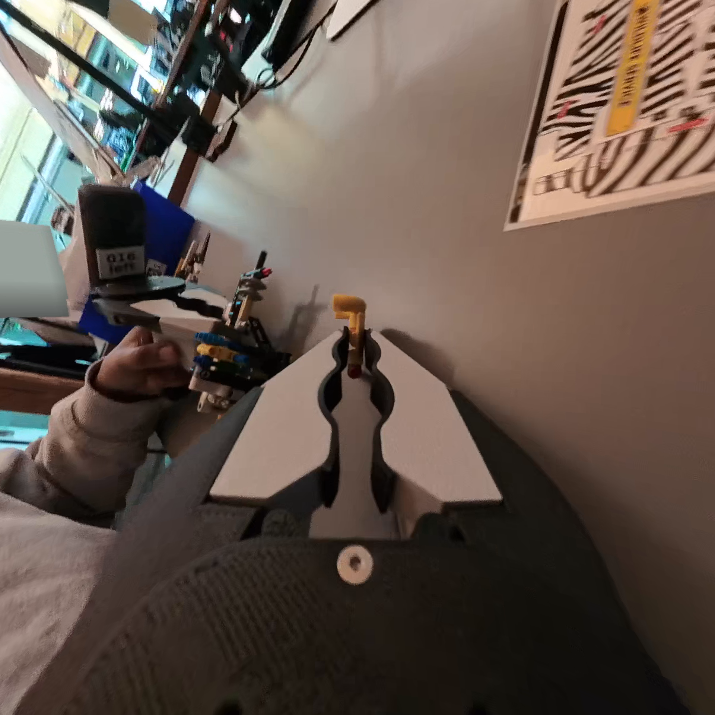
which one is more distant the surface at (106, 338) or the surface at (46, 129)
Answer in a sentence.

The farther one is the surface at (46, 129).

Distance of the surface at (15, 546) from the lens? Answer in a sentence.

It's about 23.4 centimeters away.

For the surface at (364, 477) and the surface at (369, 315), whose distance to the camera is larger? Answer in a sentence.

That's the surface at (369, 315).

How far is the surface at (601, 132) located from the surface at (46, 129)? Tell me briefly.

Estimated: 687.8 centimeters.

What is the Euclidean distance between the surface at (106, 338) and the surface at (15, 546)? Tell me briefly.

approx 39.7 centimeters

